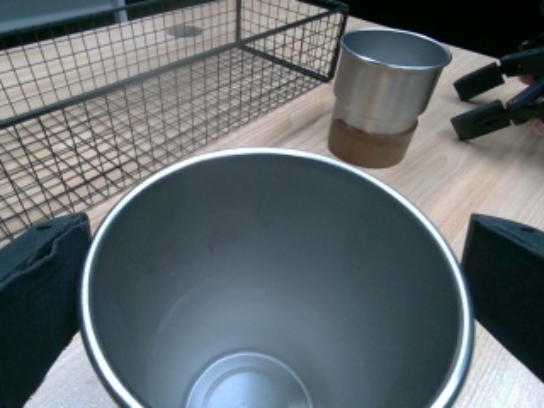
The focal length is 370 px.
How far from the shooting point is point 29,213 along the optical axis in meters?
0.231

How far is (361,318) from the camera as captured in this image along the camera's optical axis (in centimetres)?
12.3

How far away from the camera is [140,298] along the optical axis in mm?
109

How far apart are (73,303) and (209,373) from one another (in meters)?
0.095

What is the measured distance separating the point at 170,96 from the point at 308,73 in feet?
0.525

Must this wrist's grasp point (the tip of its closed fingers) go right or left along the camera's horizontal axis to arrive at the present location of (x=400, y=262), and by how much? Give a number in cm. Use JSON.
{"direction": "right", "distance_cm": 3.7}

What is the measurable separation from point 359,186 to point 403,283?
0.098ft

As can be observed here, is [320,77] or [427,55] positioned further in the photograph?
[320,77]

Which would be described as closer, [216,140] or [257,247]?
[257,247]

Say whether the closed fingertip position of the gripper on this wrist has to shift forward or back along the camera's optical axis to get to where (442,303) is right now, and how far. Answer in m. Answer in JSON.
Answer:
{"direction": "back", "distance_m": 0.030}

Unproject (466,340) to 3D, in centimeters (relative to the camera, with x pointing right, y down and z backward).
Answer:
(3.9, 2.7, -7.7)

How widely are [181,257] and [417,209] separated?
74mm

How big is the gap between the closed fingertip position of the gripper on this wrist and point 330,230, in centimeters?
2.3

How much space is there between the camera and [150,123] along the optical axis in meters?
0.322

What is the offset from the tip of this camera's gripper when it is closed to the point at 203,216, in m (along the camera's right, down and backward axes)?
(-0.022, -0.003, -0.007)

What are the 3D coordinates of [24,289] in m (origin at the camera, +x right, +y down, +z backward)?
(-0.042, 0.015, -0.059)

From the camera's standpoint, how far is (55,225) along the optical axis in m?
0.073

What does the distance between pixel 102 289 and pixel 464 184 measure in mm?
295

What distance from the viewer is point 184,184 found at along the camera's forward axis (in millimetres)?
110

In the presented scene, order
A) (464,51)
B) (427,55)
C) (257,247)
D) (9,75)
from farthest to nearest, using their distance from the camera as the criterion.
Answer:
(464,51), (9,75), (427,55), (257,247)

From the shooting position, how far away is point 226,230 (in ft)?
0.422

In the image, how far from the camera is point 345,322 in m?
0.130

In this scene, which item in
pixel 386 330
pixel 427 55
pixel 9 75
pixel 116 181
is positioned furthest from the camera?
pixel 9 75

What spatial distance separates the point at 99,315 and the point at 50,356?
0.039ft

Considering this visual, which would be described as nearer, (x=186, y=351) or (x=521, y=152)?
(x=186, y=351)

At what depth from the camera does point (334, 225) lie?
0.403ft

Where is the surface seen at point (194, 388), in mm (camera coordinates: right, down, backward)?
(-32, 75, -148)
